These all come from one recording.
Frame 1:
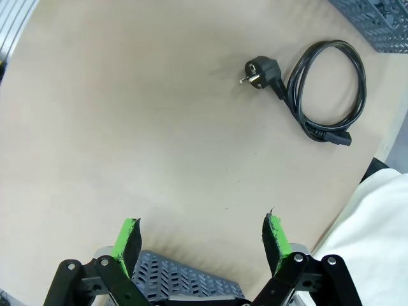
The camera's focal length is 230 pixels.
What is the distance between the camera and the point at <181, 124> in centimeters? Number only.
28.4
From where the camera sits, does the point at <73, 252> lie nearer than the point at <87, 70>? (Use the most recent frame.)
No
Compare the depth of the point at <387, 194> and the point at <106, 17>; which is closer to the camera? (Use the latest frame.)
point at <106, 17>
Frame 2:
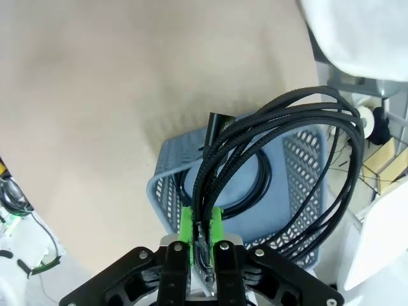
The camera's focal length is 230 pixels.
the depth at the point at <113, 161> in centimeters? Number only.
36.0
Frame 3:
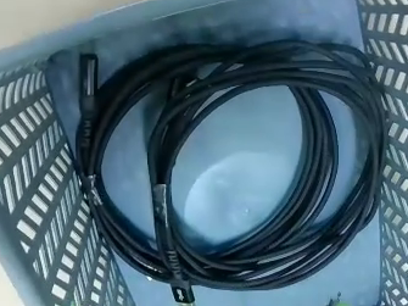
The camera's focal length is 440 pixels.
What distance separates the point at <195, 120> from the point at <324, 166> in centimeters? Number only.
9.7
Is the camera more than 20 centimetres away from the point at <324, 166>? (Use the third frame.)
Yes
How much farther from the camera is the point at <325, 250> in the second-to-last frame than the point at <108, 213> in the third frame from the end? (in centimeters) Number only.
167.7
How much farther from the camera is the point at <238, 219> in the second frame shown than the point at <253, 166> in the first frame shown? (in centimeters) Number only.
13.6
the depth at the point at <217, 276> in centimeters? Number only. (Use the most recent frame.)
30.4
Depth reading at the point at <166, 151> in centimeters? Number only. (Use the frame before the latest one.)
32.1
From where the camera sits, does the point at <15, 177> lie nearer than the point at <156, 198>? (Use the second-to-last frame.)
No
